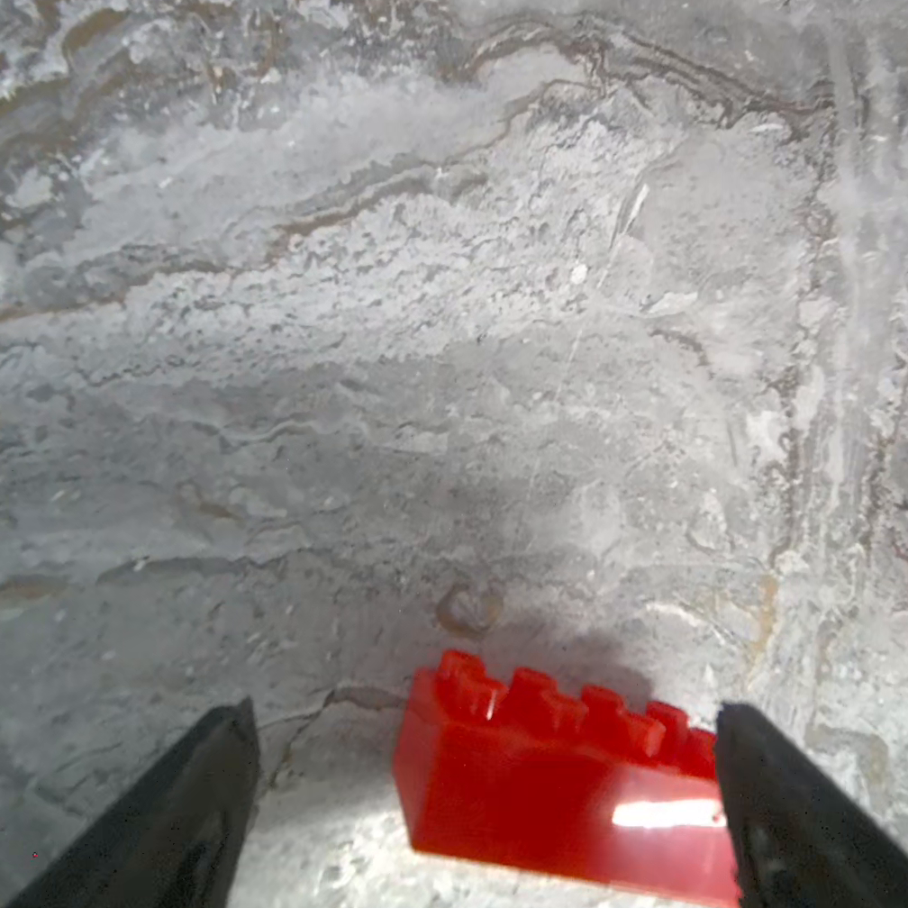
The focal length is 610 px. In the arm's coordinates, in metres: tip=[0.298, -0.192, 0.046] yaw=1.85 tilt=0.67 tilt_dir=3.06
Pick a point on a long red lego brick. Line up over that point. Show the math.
Long red lego brick: pixel (558, 786)
Where the gripper would land: (479, 731)
Gap right in the image: about 0.014 m
Gap up in the image: about -0.009 m
Image right, in the arm's axes = (cos(yaw), sin(yaw)) = (cos(1.85), sin(1.85)) = (-0.276, 0.961)
Image up, in the arm's axes = (-sin(yaw), cos(yaw)) = (-0.961, -0.276)
Move = gap right * image right + gap up * image up = 0.014 * (-0.276, 0.961) + (-0.009) * (-0.961, -0.276) = (0.005, 0.016) m
New position = tip + move = (0.298, -0.192) + (0.005, 0.016) = (0.303, -0.176) m
Length of the move = sqrt(0.005^2 + 0.016^2) = 0.017 m
Lined up already (within 0.02 m)? 0.017 < 0.02, so yes
